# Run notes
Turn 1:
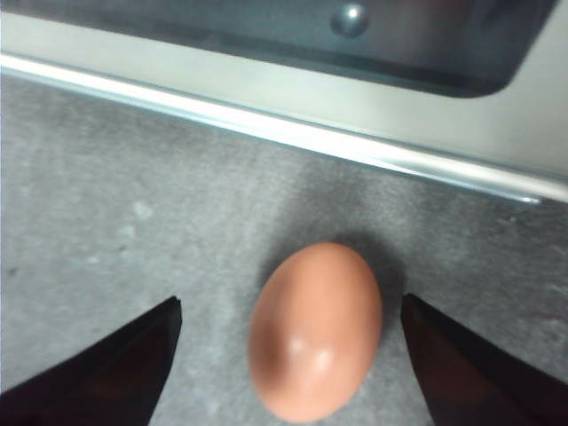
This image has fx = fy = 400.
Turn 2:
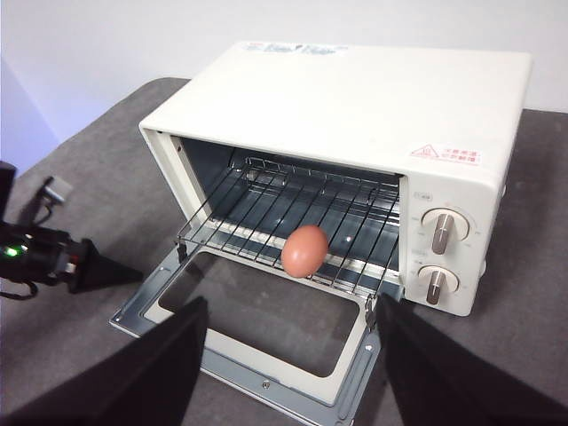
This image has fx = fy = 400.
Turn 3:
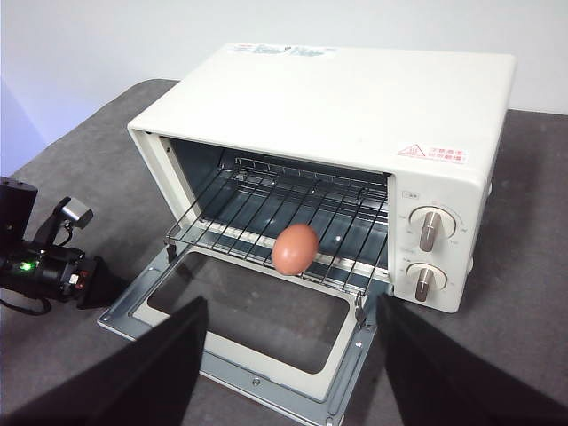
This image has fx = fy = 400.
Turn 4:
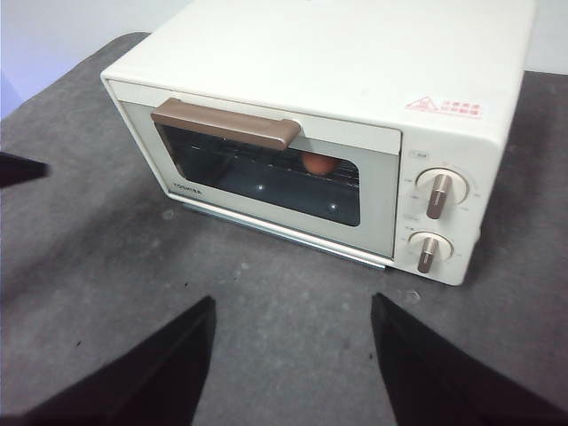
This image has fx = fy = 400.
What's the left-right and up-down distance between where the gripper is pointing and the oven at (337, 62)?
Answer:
3.9 cm to the right and 6.7 cm up in the gripper frame.
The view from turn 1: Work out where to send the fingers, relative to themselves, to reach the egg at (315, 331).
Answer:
0.7 cm to the right, 0.8 cm down and 0.1 cm back.
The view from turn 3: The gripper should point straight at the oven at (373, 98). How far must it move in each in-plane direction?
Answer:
Adjust 7.9 cm to the right and 3.4 cm up.
